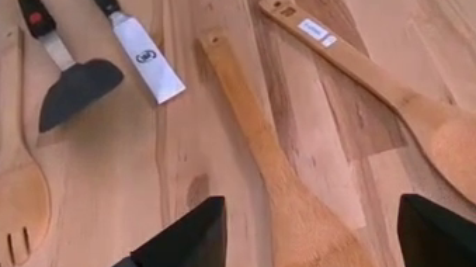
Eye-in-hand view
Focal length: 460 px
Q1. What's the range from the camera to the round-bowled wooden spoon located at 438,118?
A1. 12.3 inches or so.

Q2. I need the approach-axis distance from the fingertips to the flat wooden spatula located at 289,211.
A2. Close to 6.8 inches.

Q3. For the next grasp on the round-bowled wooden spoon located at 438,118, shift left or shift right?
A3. Confirmed: right.

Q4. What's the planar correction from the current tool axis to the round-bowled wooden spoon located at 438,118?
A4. Shift 3.9 inches to the right and 1.7 inches down.

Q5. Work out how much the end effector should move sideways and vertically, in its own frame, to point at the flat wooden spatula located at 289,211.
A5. The sideways and vertical offset from the gripper's axis to the flat wooden spatula located at 289,211 is 0.1 inches to the left and 3.9 inches down.

